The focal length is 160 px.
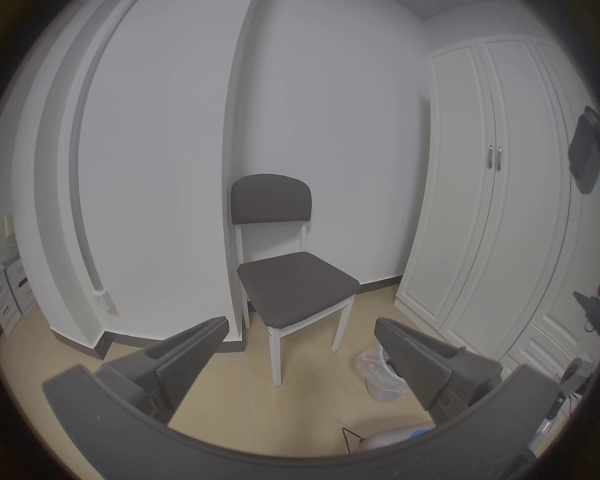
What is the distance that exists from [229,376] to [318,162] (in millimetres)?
1106

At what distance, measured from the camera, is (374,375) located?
43.4 centimetres

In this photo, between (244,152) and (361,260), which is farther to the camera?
(361,260)

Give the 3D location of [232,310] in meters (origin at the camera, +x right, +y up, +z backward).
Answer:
(-0.272, -0.286, -0.599)

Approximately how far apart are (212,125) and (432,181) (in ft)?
3.58

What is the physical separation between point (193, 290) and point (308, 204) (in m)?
0.62

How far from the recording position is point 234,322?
621 millimetres

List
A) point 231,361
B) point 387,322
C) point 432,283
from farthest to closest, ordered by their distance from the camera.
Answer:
point 432,283 → point 231,361 → point 387,322

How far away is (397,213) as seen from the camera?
1.06m

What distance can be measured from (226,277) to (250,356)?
45.0cm

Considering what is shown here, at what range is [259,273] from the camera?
607mm

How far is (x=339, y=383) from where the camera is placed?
0.56 m

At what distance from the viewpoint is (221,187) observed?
0.45 m

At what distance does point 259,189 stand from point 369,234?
2.552ft

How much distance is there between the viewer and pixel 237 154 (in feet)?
2.16

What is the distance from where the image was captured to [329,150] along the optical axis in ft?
2.53

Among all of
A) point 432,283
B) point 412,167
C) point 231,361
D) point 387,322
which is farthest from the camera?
point 412,167

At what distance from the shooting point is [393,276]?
129.3cm

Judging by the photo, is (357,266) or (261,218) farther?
(357,266)

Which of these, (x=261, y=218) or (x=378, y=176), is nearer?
(x=261, y=218)

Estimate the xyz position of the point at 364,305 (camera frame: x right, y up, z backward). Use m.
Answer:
(0.477, -0.476, -1.083)

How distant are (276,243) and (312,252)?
0.755ft

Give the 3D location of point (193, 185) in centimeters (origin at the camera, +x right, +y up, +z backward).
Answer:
(-32.0, 16.5, -42.0)
